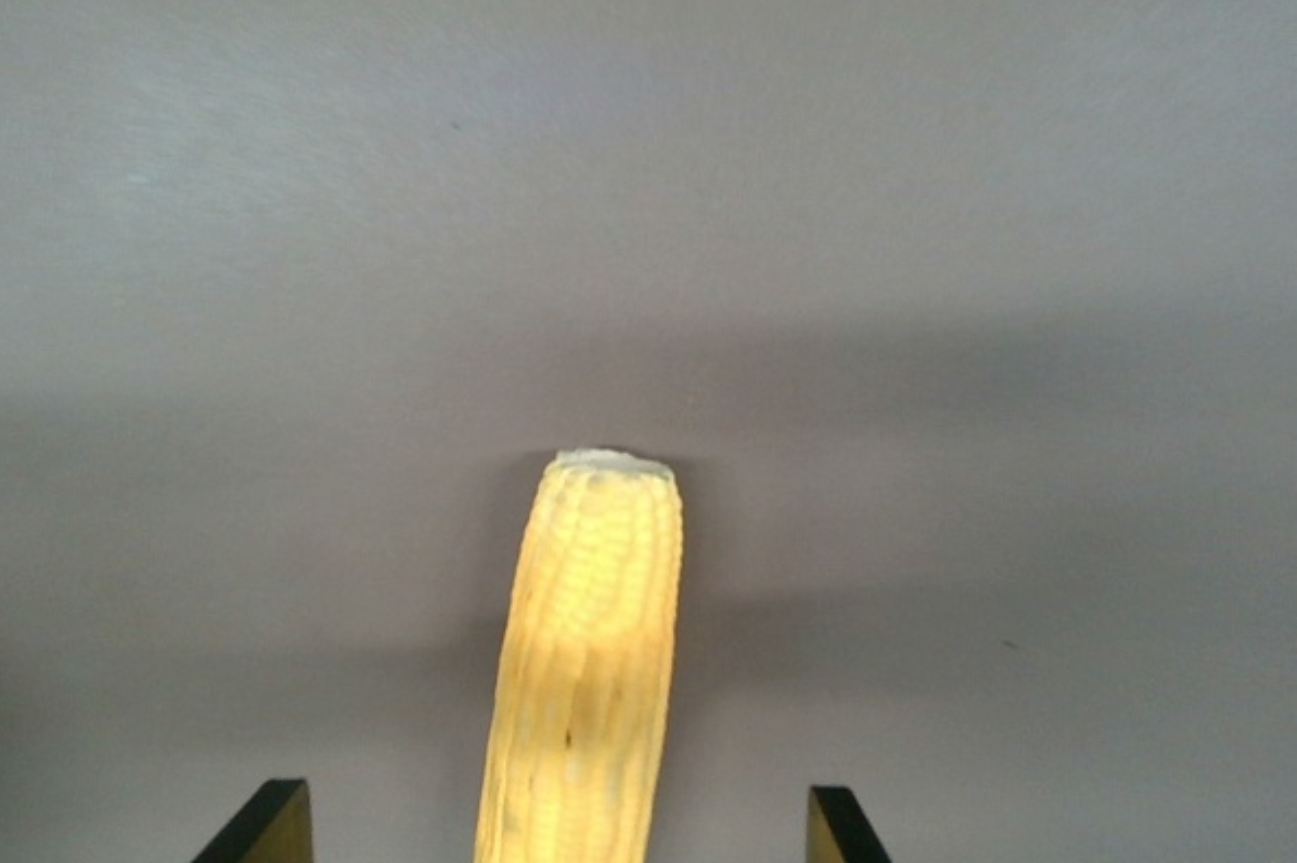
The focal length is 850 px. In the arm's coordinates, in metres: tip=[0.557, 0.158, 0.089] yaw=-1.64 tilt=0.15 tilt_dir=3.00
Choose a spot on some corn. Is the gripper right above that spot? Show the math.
Corn: at (576, 744)
Where the gripper would land: (579, 684)
Error right in the picture ≈ -0.002 m
Error up in the picture ≈ -0.016 m
Picture right, in the arm's axes = (cos(yaw), sin(yaw)) = (cos(-1.64), sin(-1.64)) = (-0.069, -0.998)
Picture up, in the arm's axes = (-sin(yaw), cos(yaw)) = (0.998, -0.069)
Move = error right × picture right + error up × picture up = -0.002 × (-0.069, -0.998) + (-0.016) × (0.998, -0.069) = (-0.016, 0.003) m
Goal = tip + move = (0.557, 0.158) + (-0.016, 0.003) = (0.541, 0.161) m
Distance to move = √((-0.016)² + 0.003²) = 0.016 m
Lined up (within 0.02 m)? 0.016 < 0.02, so yes
